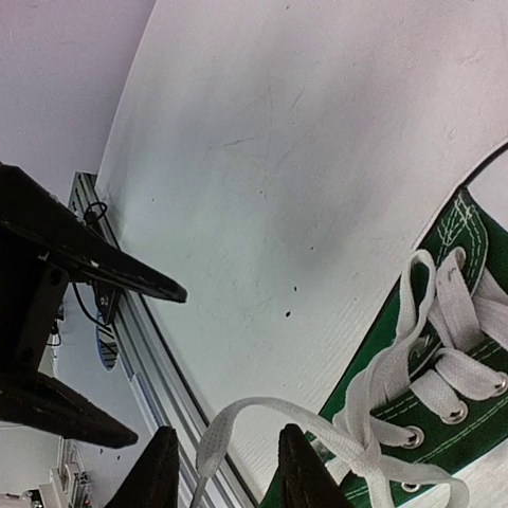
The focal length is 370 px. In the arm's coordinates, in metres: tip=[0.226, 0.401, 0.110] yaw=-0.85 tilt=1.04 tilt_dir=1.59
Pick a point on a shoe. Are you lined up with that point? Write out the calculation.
Shoe: at (466, 354)
Going straight down, the gripper lands at: (410, 373)
Error right in the image ~ 0.045 m
Error up in the image ~ 0.019 m
Image right, in the arm's axes = (cos(yaw), sin(yaw)) = (cos(-0.85), sin(-0.85)) = (0.660, -0.751)
Image up, in the arm's axes = (-sin(yaw), cos(yaw)) = (0.751, 0.660)
Move = error right * image right + error up * image up = 0.045 * (0.660, -0.751) + 0.019 * (0.751, 0.660) = (0.044, -0.021) m
Goal = tip + move = (0.226, 0.401) + (0.044, -0.021) = (0.270, 0.380) m
Length of the move = sqrt(0.044**2 + (-0.021)**2) = 0.049 m
Lined up (within 0.02 m)? 0.049 >= 0.02, so no
